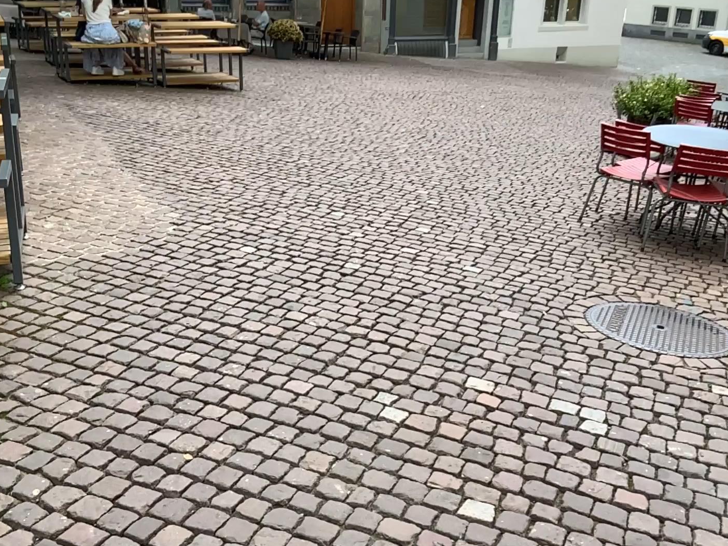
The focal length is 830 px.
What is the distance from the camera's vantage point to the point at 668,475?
9.60 ft

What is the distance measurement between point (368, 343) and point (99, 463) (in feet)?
4.81

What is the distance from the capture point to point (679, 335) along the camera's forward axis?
4.24m

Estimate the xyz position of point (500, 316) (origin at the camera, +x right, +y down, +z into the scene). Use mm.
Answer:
(699, 221, 4253)

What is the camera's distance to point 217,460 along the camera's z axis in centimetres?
271

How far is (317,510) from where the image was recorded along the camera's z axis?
250 cm

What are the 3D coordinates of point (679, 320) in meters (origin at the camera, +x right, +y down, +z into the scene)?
(1.67, 0.25, 4.44)

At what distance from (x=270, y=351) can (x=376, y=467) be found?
100 cm

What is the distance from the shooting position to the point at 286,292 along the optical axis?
427 cm

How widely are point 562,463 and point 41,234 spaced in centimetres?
345

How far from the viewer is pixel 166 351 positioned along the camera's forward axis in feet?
11.6

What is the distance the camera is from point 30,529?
90.7 inches

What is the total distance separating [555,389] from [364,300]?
1141mm

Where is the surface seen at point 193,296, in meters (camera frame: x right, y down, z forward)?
(-0.86, 0.12, 4.16)

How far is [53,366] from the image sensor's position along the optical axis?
3.28 meters

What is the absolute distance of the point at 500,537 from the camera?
245 centimetres
